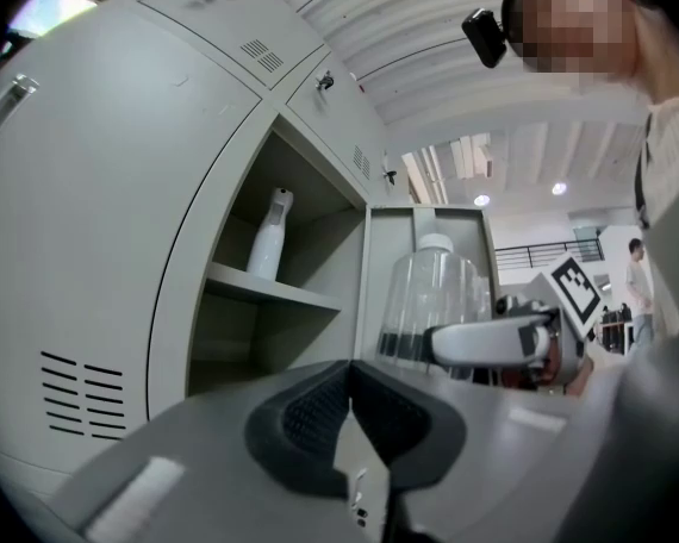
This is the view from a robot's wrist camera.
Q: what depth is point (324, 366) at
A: 9.6 centimetres
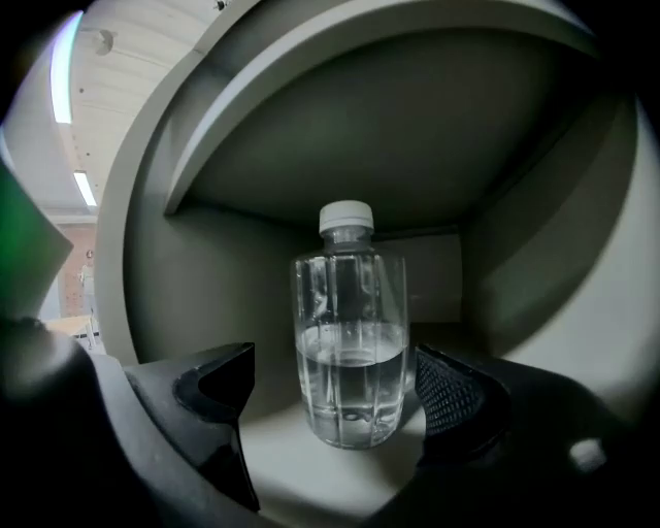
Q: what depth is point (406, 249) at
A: 31.5 centimetres
